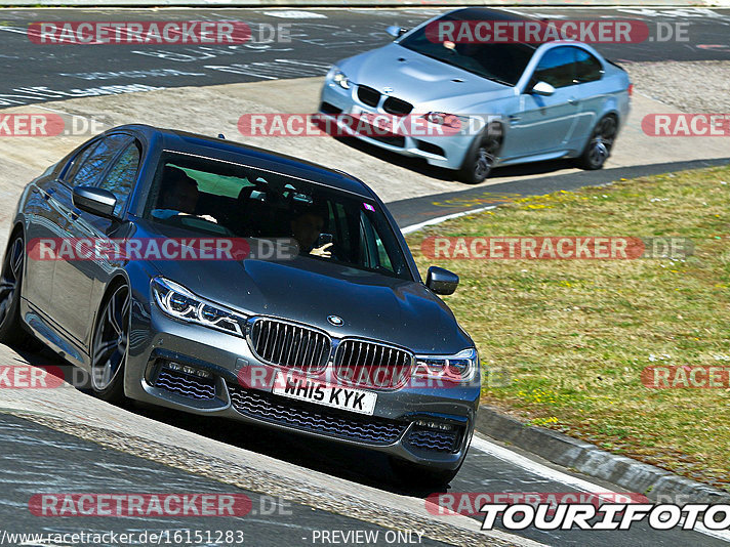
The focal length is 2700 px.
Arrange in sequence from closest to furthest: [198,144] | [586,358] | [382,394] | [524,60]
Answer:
[382,394] < [198,144] < [586,358] < [524,60]

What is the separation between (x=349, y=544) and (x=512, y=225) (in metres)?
18.7

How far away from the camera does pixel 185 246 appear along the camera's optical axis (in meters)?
14.7

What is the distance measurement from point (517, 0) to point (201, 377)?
5708 centimetres

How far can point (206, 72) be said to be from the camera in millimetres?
40034

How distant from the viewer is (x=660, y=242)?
3001cm

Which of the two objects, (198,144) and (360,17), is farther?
(360,17)

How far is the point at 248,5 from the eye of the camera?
56940 millimetres

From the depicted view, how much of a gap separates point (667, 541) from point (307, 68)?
29005mm

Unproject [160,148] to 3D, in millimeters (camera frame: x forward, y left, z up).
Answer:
(16283, 1234, 758)

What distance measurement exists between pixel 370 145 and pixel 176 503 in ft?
77.6

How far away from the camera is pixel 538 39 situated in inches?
1425

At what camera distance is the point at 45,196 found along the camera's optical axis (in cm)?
1767

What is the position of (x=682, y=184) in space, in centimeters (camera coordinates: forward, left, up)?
(3575, -420, 117)

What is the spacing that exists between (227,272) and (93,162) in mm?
3612

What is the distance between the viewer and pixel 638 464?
16.8 meters

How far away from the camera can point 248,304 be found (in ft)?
44.7

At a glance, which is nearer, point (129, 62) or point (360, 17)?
point (129, 62)

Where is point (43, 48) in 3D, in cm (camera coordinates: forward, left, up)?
(4026, 479, 336)

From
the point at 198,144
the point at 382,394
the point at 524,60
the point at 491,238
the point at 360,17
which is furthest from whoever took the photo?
the point at 360,17

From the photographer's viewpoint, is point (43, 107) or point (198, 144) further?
point (43, 107)

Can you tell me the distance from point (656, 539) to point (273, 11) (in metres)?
42.6

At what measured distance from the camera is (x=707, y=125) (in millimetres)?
45087
